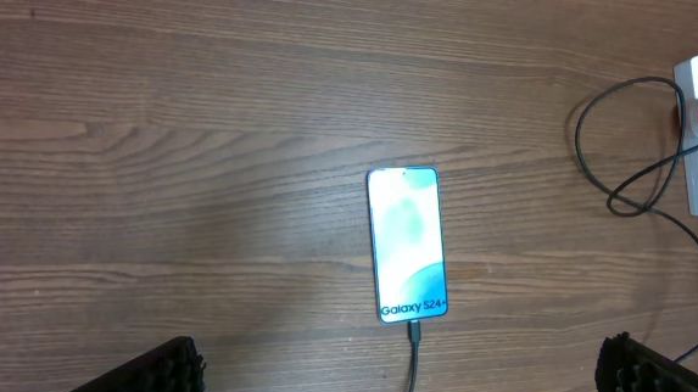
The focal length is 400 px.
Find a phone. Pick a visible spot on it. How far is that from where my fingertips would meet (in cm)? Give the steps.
Where the fingertips would meet: pixel (387, 360), depth ≈ 9.5 cm
Phone: pixel (409, 269), depth ≈ 41.1 cm
Ahead = object depth - fingertip depth = 41.1 - 9.5 = 31.6 cm
Right of the fingertips ≈ 2.0 cm
Down from the fingertips ≈ 1.8 cm
Total distance = √(ahead² + right² + down²) = √(31.6² + 2.0² + 1.8²) = 31.7 cm
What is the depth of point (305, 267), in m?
0.390
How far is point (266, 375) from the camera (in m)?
0.378
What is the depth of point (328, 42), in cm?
40.2
